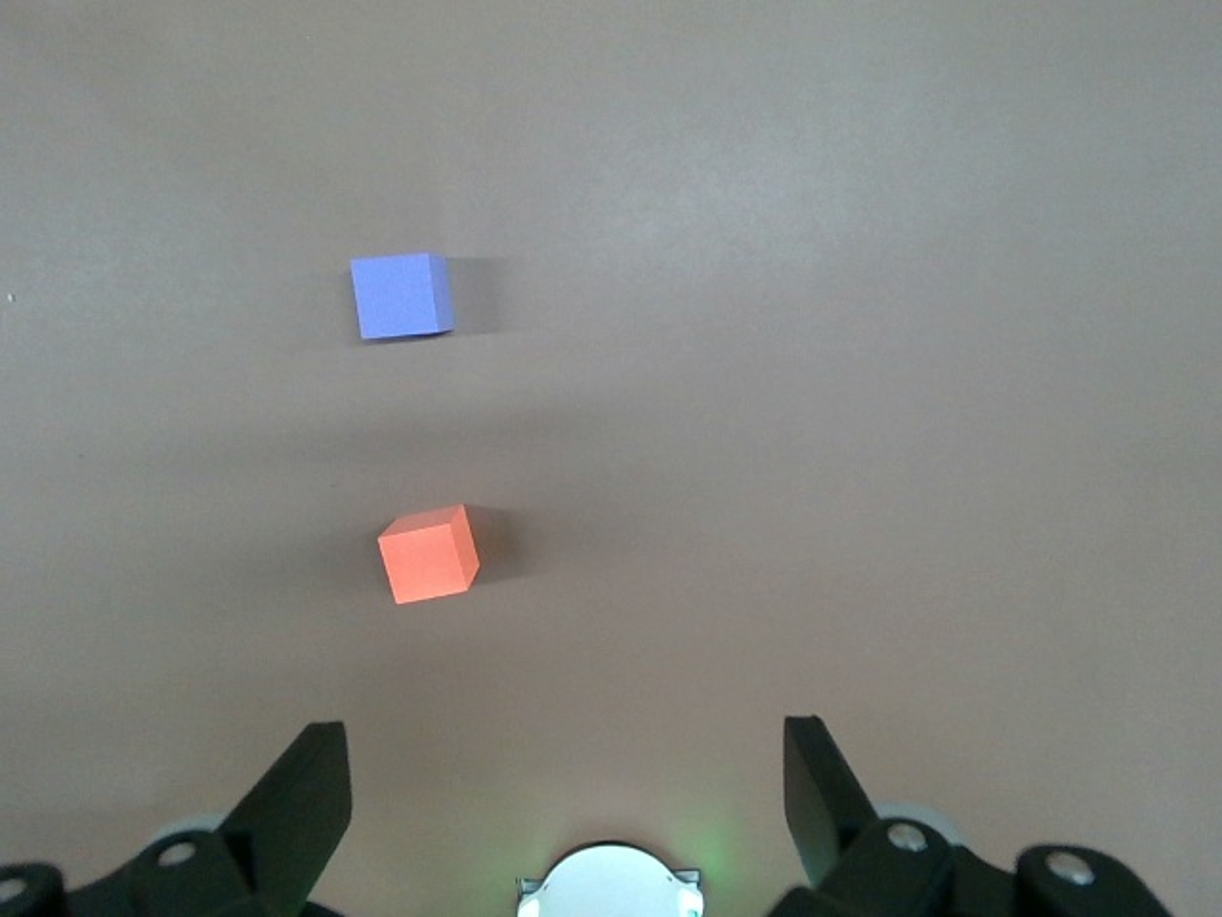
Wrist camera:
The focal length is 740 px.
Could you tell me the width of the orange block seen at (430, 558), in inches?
Roughly 2.9 inches.
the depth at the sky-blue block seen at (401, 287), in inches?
Roughly 22.0 inches.
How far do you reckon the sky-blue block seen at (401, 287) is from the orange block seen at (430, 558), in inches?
Roughly 8.6 inches.
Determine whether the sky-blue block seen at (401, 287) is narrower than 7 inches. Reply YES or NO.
YES.
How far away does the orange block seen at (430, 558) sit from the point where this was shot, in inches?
Roughly 23.9 inches.
